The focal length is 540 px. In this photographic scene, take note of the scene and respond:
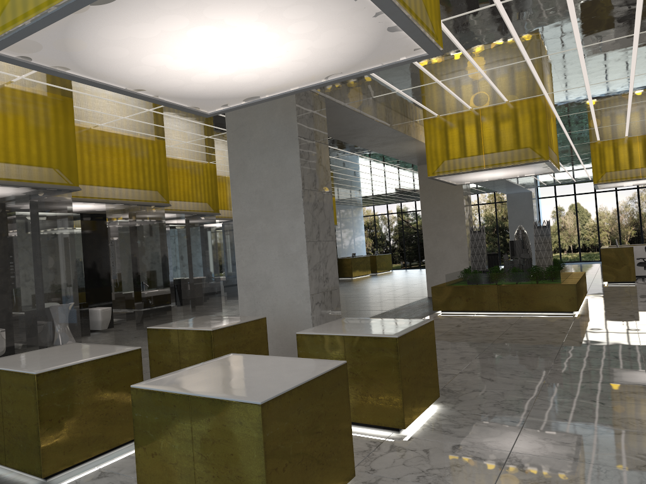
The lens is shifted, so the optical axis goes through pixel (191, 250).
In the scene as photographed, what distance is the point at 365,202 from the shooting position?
147ft

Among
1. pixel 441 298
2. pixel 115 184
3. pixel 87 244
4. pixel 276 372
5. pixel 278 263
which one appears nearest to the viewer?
pixel 276 372

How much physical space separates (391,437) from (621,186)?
25.2 m

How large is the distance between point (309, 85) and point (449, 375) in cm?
543

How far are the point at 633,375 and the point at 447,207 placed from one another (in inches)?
560

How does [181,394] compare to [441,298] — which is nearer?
[181,394]

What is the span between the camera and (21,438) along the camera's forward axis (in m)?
5.57

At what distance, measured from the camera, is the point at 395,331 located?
6.47 meters

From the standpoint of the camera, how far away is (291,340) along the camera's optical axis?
10387 mm

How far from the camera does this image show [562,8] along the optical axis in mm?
8874

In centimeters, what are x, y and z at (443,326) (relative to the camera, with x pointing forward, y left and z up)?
(1390, -649, -198)

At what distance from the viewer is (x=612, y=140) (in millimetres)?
21972

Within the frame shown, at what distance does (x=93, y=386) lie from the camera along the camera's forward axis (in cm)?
596

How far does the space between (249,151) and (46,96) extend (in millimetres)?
4414

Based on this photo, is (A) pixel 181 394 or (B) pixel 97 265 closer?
(A) pixel 181 394

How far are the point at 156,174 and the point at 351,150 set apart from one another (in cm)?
837

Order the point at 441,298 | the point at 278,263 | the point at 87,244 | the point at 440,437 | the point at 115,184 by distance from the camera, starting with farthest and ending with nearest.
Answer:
the point at 87,244
the point at 441,298
the point at 115,184
the point at 278,263
the point at 440,437

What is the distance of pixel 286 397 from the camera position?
159 inches

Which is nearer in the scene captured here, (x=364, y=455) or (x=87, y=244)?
(x=364, y=455)

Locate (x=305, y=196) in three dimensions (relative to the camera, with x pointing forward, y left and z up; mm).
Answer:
(10240, -2162, 1026)

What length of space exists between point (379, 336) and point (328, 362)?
5.16 ft

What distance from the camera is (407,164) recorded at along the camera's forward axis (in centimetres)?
2514

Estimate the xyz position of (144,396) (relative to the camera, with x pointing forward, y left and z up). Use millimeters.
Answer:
(4447, 396, -1206)
